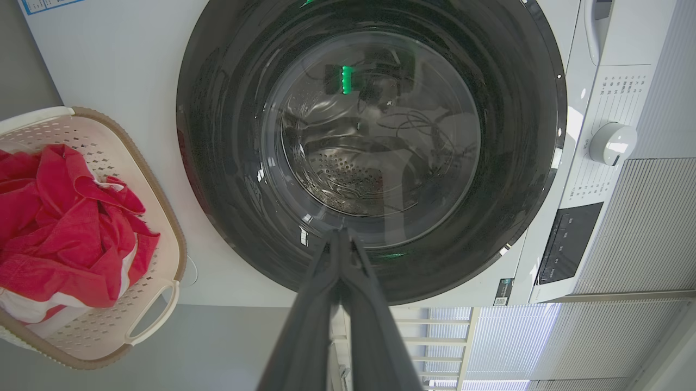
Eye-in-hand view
Suppose a fan blew on the basket at (93,341) from the side that faces the centre of the picture. Which way would it get pushed, left or right?
A: left
B: right
=> A
If you kept only the pixel columns with index below width / 2, would the white washing machine at (501,61) still be visible?
A: yes
B: no
=> B
Which way should I slide the crop box to centre the white knob at (612,144), left or right?
A: right
B: left
=> A
Suppose a camera move to centre the white knob at (612,144) is too small. Which side of centre will the white knob at (612,144) still be on, right or left?
A: left
B: right
=> B
